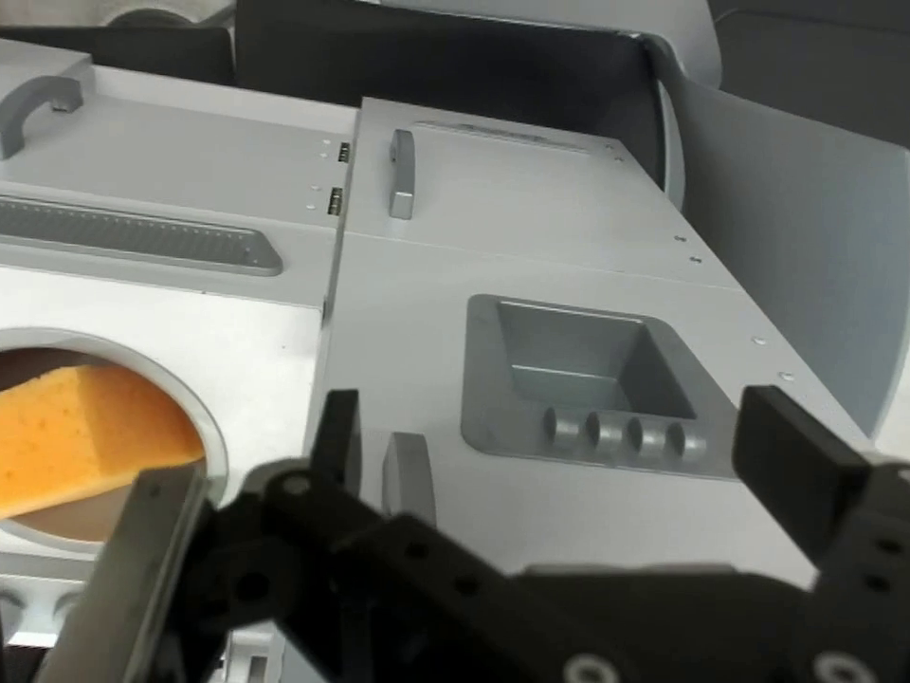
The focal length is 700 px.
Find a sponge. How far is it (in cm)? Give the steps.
Position in the image: (80, 428)
Edge pixels: (59, 369), (94, 494)
Span in pixels = √((94 − 59)² + (494 − 369)²) = 130 px
Physical span ≈ 6.1 cm
Distance = focal length × physical span ÷ span in pixels = 700 × 6.1 ÷ 130 = 32.8 cm
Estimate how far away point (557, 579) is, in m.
0.10
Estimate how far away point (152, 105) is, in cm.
52.4
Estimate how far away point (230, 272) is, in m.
0.34
